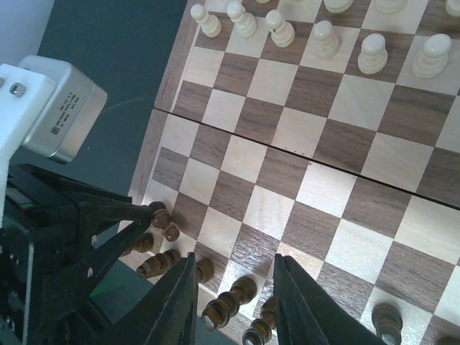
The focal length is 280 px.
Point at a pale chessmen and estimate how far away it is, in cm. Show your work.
Location: (430, 61)
Endpoints: (419, 77), (447, 36)
Size in the image = √((447 − 419)² + (77 − 36)²) = 50 px
True size ≈ 2.7 cm
Depth = focal length × true size / size in the image = 280 × 2.7 / 50 = 15.1 cm
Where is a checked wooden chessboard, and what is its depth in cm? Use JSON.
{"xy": [304, 157], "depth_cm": 18.8}
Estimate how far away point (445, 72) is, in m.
0.155
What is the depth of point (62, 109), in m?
0.126
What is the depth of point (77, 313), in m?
0.306
